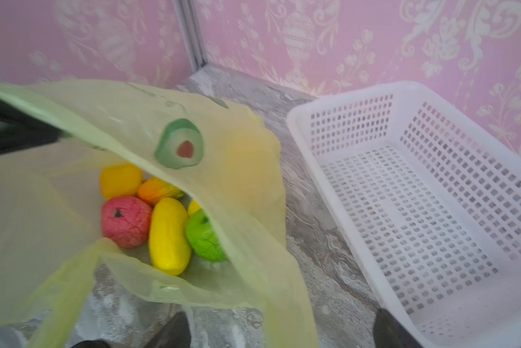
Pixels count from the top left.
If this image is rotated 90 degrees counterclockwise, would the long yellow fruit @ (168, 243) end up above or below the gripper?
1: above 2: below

2: below

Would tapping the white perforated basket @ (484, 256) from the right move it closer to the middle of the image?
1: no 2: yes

2: yes

